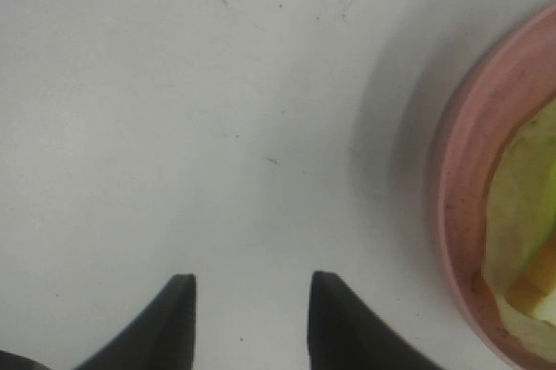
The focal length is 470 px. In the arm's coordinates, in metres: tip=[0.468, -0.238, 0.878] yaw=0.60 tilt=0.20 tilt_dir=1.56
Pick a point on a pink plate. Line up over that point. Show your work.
Pink plate: pixel (511, 84)
Where the gripper would land: (218, 197)
Offset right in the image ≈ 0.151 m
Offset up in the image ≈ 0.058 m
Image right, in the arm's axes = (cos(yaw), sin(yaw)) = (cos(0.60), sin(0.60)) = (0.825, 0.565)
Image up, in the arm's axes = (-sin(yaw), cos(yaw)) = (-0.565, 0.825)
Move = offset right * image right + offset up * image up = 0.151 * (0.825, 0.565) + 0.058 * (-0.565, 0.825) = (0.092, 0.133) m
New position = tip + move = (0.468, -0.238) + (0.092, 0.133) = (0.560, -0.105) m
Length of the move = sqrt(0.092^2 + 0.133^2) = 0.162 m
Lined up before moving (within 0.02 m)? 0.162 >= 0.02, so no
